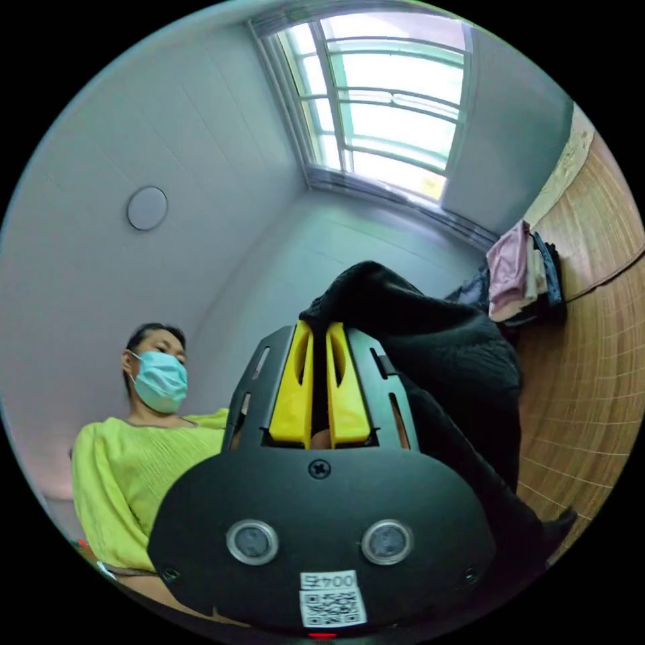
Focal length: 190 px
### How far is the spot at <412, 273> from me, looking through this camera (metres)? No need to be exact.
1.78 metres

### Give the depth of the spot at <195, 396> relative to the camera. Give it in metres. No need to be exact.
1.96 metres

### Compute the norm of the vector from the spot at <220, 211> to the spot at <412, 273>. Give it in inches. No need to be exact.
84 inches

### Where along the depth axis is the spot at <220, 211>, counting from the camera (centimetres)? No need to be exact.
159 centimetres

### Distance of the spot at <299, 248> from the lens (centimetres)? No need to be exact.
215 centimetres

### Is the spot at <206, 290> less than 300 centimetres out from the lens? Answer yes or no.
yes

